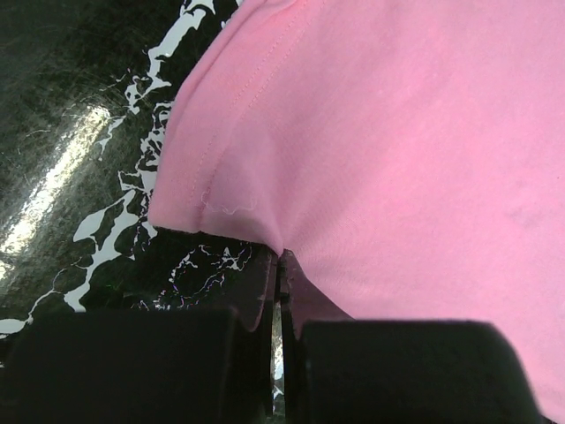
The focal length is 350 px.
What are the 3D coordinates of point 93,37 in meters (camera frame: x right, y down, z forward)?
(-0.071, -0.066, 0.126)

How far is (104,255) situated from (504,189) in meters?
0.217

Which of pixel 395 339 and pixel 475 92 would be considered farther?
pixel 475 92

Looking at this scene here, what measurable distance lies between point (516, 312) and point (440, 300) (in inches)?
2.63

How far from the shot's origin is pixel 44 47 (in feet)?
0.400

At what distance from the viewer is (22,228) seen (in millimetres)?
129

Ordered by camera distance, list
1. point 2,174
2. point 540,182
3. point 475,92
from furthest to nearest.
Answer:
point 540,182, point 475,92, point 2,174

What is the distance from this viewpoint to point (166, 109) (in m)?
0.139

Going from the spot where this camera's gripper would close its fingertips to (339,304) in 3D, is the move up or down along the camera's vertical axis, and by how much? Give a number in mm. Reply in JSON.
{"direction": "down", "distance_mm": 26}

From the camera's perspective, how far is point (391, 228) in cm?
18.0

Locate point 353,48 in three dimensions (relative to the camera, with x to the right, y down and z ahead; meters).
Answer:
(0.032, -0.077, 0.157)

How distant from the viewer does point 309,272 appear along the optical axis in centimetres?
16.7

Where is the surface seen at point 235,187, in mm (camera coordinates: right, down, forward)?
(-21, -12, 150)

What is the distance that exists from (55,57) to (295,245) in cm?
12.0

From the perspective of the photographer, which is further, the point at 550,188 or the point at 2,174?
the point at 550,188

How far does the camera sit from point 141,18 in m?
0.130

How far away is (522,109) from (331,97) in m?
0.122

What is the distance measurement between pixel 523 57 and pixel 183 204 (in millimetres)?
200

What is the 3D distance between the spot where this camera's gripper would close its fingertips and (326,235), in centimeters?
3.0

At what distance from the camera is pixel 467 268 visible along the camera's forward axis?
0.203 metres

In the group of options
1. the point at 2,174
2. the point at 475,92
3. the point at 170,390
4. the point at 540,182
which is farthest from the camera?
the point at 540,182

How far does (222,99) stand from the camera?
0.144 meters

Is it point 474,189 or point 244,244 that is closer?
point 244,244

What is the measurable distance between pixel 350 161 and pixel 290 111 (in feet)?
0.122

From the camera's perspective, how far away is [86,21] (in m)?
0.124

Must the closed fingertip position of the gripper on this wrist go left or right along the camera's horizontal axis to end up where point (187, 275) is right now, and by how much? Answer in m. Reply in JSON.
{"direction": "left", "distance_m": 0.041}

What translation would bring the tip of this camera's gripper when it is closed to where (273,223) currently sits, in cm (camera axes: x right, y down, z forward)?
(-0.3, -1.5, 0.9)
